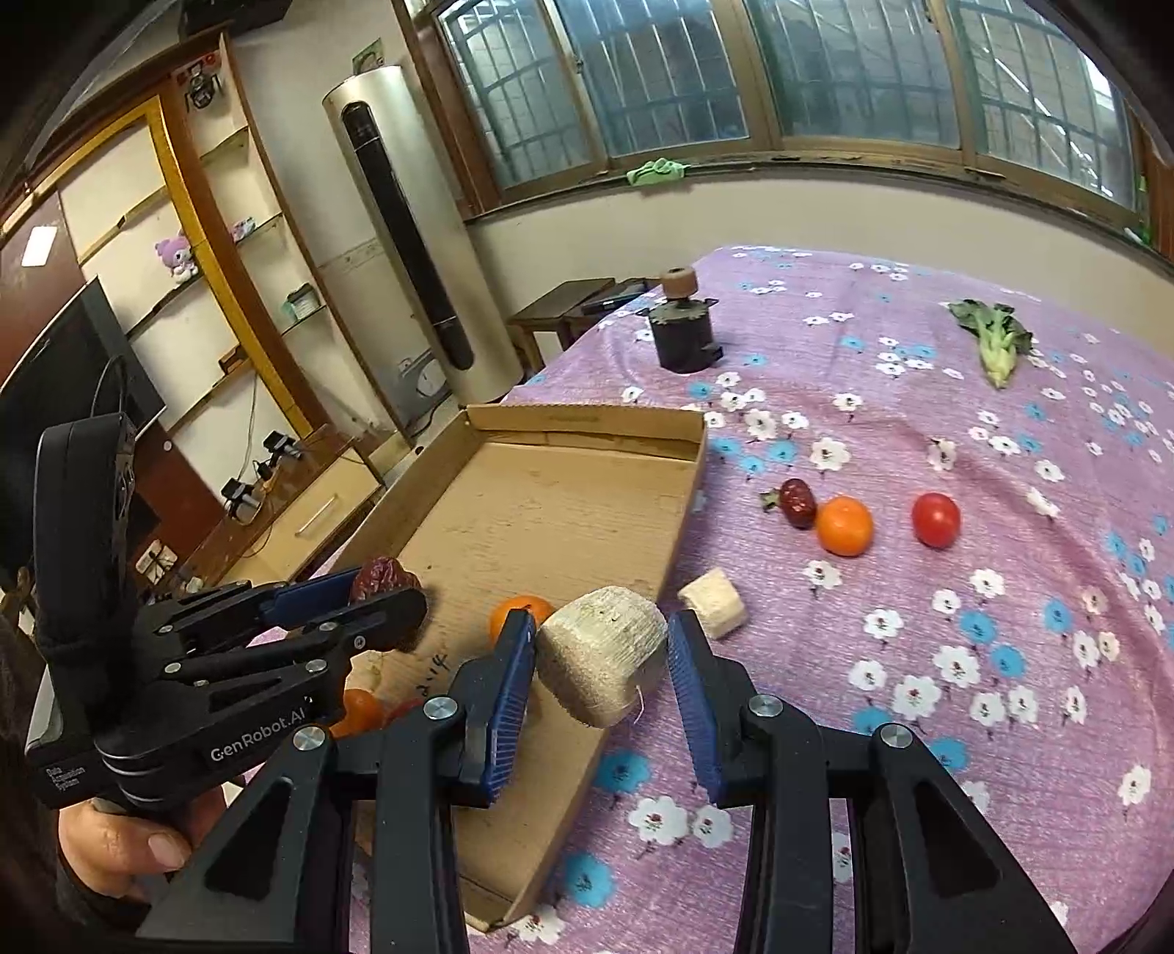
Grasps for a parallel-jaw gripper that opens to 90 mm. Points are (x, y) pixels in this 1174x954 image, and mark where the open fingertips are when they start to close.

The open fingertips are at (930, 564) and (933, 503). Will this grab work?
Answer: Yes

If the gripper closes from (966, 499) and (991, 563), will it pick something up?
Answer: No

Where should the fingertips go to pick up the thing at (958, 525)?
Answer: [[881, 522], [980, 536]]

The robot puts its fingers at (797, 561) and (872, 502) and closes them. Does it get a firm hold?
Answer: Yes

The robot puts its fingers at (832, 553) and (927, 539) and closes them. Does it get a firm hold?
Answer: No

